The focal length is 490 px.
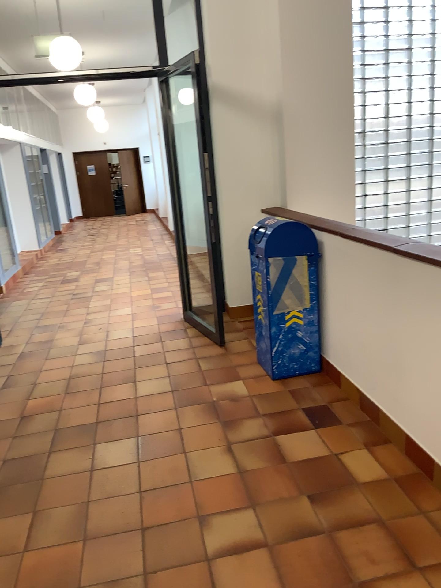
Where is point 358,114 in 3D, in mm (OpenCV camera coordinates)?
(1204, -1498, 4238)

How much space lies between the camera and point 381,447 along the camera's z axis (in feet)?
8.22

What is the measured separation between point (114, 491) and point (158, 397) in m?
0.96

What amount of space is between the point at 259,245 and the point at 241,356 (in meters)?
1.00

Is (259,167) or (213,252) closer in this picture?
(213,252)

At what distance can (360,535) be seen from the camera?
1960mm

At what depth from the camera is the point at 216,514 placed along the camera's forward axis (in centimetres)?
215

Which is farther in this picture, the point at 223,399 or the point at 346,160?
the point at 346,160

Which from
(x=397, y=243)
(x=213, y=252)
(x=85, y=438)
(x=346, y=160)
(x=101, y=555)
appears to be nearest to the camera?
(x=101, y=555)

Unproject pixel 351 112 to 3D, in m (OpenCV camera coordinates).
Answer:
(1.16, -1.54, 4.31)

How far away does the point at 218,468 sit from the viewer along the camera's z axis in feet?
8.11

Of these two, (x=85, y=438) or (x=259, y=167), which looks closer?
(x=85, y=438)

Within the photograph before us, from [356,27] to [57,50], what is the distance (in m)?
2.59

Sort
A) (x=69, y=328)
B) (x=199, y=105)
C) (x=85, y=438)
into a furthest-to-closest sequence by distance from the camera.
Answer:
1. (x=69, y=328)
2. (x=199, y=105)
3. (x=85, y=438)

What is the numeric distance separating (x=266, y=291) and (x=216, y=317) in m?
1.30

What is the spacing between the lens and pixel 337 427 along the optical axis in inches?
108

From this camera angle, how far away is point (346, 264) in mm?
3018

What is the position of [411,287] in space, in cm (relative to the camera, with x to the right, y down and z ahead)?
(91, 0, 232)

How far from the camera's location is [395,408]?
2.58 metres

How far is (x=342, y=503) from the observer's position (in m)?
2.15

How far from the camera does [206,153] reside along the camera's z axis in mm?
3760

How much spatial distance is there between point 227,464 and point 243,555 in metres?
0.61

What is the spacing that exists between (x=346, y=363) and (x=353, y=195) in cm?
190
